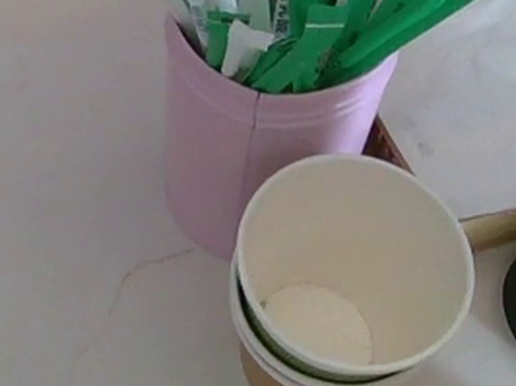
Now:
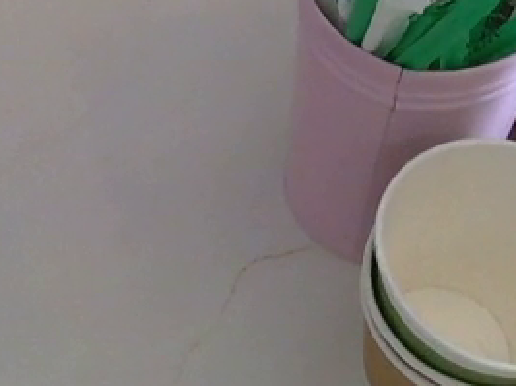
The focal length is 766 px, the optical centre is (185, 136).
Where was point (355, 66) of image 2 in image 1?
[217, 90]
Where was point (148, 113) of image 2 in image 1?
[31, 123]
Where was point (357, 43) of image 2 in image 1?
[217, 69]
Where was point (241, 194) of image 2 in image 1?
[124, 201]
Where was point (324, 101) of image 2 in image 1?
[193, 119]
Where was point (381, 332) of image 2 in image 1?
[247, 338]
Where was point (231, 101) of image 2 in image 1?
[113, 109]
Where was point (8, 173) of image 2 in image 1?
out of view
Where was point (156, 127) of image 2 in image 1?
[39, 136]
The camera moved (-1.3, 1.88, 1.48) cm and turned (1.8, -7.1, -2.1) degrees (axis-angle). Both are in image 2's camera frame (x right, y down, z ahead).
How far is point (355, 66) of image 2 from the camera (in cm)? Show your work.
Same point in image 1: (217, 90)
Lens distortion: small
Without the rotation = (217, 90) rotated by (-1.8, 7.1, 2.1) degrees = (314, 117)
Shift in y = 117 − 66 = 51 px
Pixels from centre = 117 − 136 = -19 px
Depth = (focal length × move down − pixels from centre × move ahead) / shift = (766 × 1.88 − (-19) × 1.48) / 51 = (1440.08 − (-28.12)) / 51 = 1468.2 / 51 = 28.8 cm
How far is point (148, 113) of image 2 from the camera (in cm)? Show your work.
Same point in image 1: (31, 123)
Lens distortion: small
Without the rotation = (31, 123) rotated by (-1.8, 7.1, 2.1) degrees = (128, 143)
Shift in y = 143 − 113 = 30 px
Pixels from centre = 143 − 136 = 7 px
Depth = (focal length × move down − pixels from centre × move ahead) / shift = (766 × 1.88 − 7 × 1.48) / 30 = (1440.08 − 10.36) / 30 = 1429.72 / 30 = 47.7 cm
